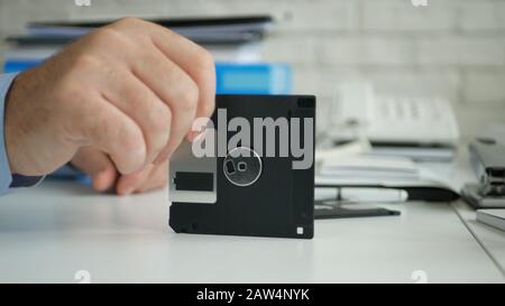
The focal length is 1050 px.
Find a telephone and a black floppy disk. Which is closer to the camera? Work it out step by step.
Telephone: at (392, 118), depth ~ 126.4 cm
Black floppy disk: at (248, 169), depth ~ 73.5 cm
Depths: 73.5 < 126.4
Closer to the camera: black floppy disk
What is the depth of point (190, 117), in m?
0.71
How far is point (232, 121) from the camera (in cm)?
73.1
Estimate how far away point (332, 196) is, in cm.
87.9
